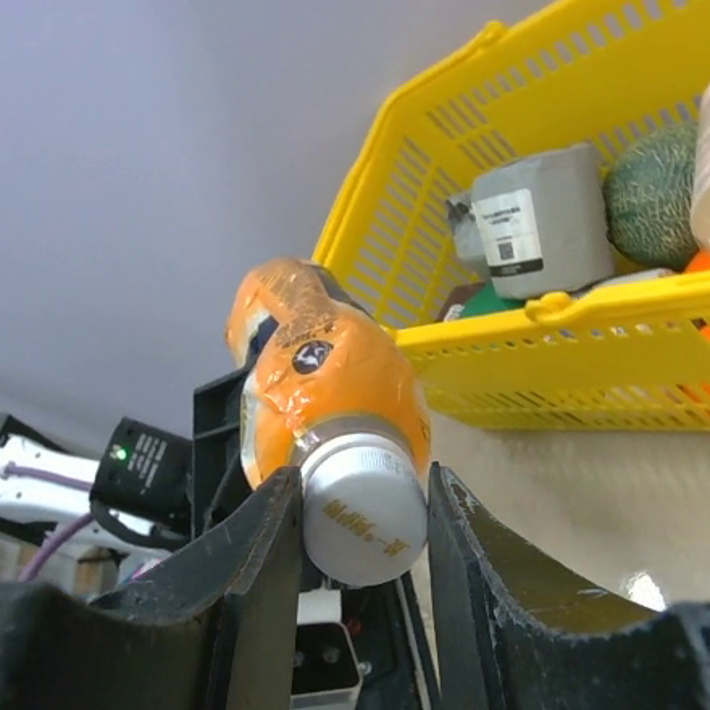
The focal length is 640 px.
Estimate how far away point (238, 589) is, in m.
0.08
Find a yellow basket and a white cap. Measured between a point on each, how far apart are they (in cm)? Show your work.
Yellow basket: at (597, 71), depth ≈ 53.5 cm
White cap: at (365, 509), depth ≈ 14.4 cm
Difference across the image ≈ 35.9 cm
Depth difference = 53.5 - 14.4 = 39.1 cm
Straight-line distance = √(difference across the image² + depth difference²) = √(35.9² + 39.1²) = 53.1 cm
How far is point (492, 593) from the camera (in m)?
0.08
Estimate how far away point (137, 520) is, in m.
0.39
